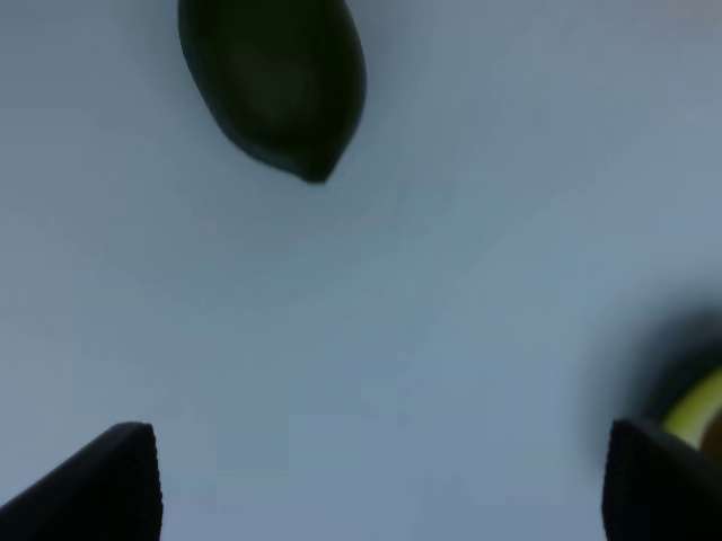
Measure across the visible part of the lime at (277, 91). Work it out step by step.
Actual span ≈ 5.9 cm
Endpoints: (200, 91), (366, 91)
Apparent span = 366 − 200 = 166 px
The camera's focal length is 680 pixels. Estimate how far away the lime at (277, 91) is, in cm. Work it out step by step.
Distance = focal length × actual span ÷ apparent span = 680 × 5.9 ÷ 166 = 24.2 cm
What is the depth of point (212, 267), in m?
0.283
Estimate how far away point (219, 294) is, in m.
0.286
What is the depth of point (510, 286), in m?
0.295
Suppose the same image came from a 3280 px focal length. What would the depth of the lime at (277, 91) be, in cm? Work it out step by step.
Distance = focal length × actual span ÷ apparent span = 3280 × 5.9 ÷ 166 = 116.6 cm
